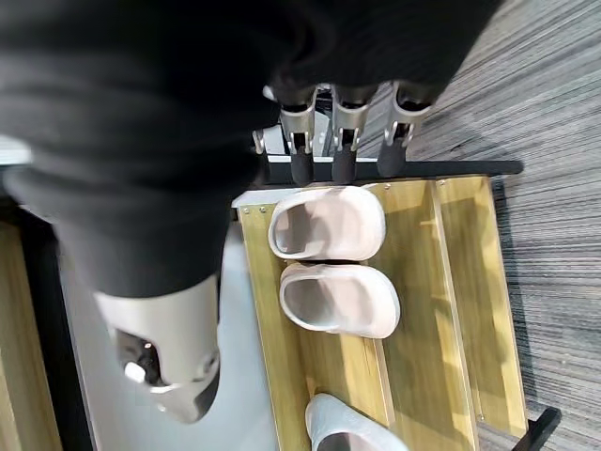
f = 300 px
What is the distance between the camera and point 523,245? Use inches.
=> Approximately 23.6 inches.
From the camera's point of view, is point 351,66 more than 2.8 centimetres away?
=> Yes.
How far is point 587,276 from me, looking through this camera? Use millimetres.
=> Approximately 522 millimetres.
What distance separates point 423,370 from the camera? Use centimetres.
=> Approximately 50.5 centimetres.
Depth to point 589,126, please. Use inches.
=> Approximately 19.1 inches.
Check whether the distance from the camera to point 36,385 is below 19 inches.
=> Yes.
